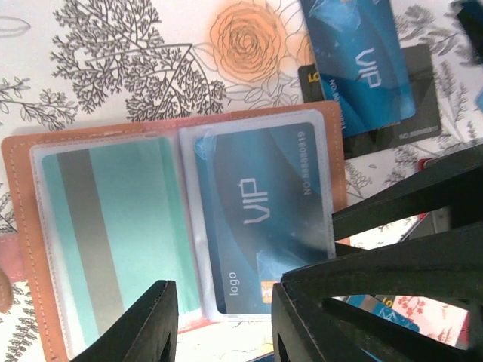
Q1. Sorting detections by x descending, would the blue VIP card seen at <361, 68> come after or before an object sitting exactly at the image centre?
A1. before

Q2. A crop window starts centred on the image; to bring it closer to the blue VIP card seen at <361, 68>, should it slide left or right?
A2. right

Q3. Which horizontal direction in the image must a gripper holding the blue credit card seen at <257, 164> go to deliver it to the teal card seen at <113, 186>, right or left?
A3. left

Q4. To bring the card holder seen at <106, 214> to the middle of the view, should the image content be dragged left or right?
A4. right

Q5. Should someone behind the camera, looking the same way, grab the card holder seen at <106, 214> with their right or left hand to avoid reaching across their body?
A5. left

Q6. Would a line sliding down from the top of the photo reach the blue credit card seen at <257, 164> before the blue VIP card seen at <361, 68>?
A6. no

